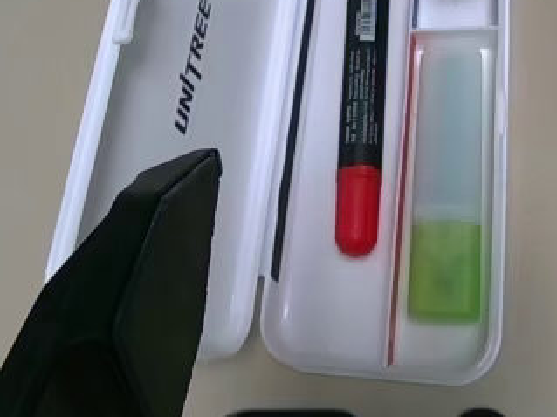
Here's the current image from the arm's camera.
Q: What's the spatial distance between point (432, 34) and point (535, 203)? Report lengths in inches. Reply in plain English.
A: 3.2 in or so.
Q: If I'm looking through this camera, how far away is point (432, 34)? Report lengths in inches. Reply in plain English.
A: Its depth is about 10.9 in.
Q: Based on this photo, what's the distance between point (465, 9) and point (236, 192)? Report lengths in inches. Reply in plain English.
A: I'd say 4.9 in.
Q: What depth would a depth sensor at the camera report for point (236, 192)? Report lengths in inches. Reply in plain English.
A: About 10.5 in.
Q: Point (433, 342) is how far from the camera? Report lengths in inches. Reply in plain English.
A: 9.8 in.
